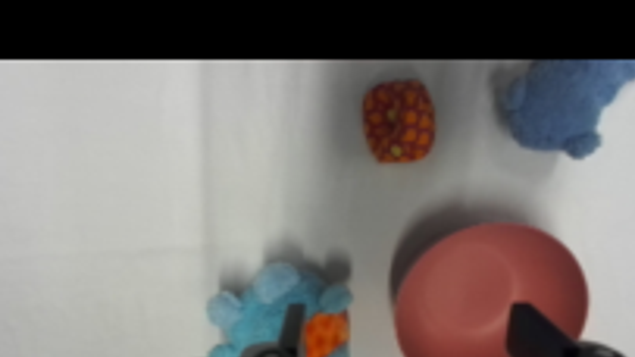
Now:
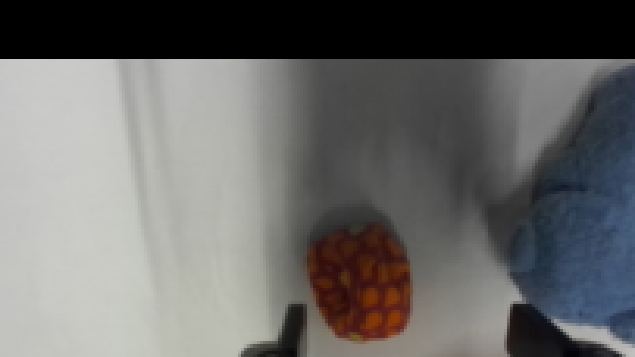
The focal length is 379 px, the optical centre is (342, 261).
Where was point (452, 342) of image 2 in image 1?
[456, 185]
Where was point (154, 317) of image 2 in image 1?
[244, 142]
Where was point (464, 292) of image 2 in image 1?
[470, 146]
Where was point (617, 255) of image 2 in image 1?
[576, 98]
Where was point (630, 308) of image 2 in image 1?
[579, 134]
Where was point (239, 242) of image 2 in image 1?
[313, 89]
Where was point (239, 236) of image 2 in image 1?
[314, 84]
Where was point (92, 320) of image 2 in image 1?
[198, 140]
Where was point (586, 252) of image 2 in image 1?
[556, 94]
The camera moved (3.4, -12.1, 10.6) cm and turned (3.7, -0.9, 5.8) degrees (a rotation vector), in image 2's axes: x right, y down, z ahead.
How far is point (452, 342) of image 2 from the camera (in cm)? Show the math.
Match in image 1: (456, 185)
Lens distortion: small
Corrected for the turn = (456, 185) rotated by (-3.7, 0.9, -5.8) degrees = (454, 199)
Disparity in y = 199 - 342 = -143 px
Pixels from centre = 199 - 261 = -62 px
Depth = (focal length · move down - pixels from centre · move ahead) / disparity = (379 · (-12.1) - (-62) · 10.6) / (-143) = (-4585.9 - (-657.2)) / (-143) = -3928.7 / (-143) = 27.5 cm
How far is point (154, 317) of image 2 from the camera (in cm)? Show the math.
Match in image 1: (244, 142)
Lens distortion: small
Corrected for the turn = (244, 142) rotated by (-3.7, 0.9, -5.8) degrees = (242, 179)
Disparity in y = 179 - 317 = -138 px
Pixels from centre = 179 - 261 = -82 px
Depth = (focal length · move down - pixels from centre · move ahead) / disparity = (379 · (-12.1) - (-82) · 10.6) / (-138) = (-4585.9 - (-869.2)) / (-138) = -3716.7 / (-138) = 26.9 cm
